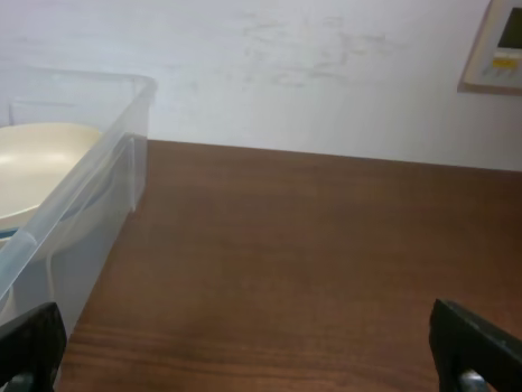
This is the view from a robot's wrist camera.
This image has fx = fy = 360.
Estimate how much forward motion is left before the fingertips come level with the container seen at (44, 269). In cm, please. Roughly is fine.
=> 11 centimeters
